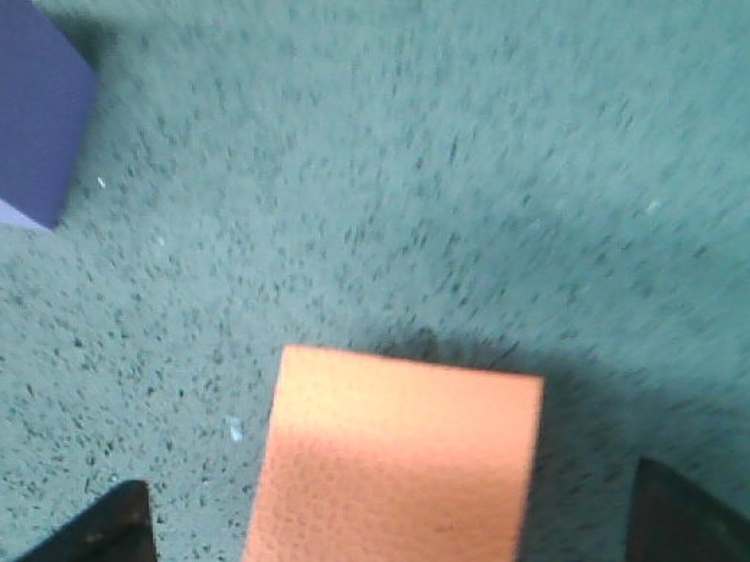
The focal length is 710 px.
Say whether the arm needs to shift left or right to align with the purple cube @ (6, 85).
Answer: left
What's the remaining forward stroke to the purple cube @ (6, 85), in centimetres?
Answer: 11.9 centimetres
